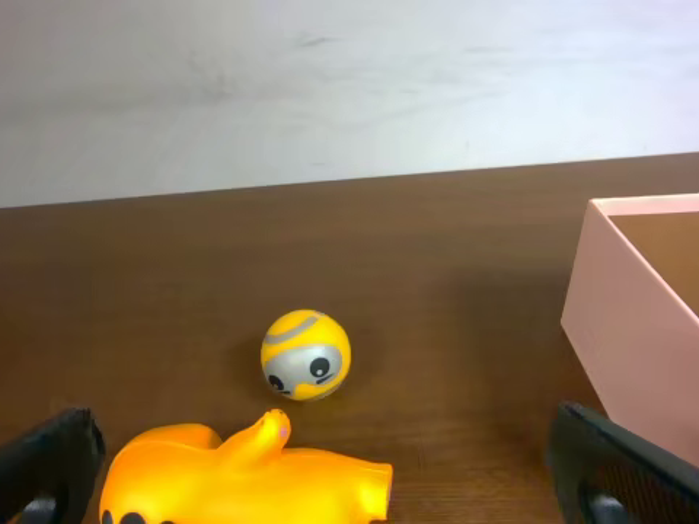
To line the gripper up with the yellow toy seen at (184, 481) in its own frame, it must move 110 mm down.
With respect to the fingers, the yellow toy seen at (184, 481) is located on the left.
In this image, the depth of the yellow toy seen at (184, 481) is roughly 213 mm.
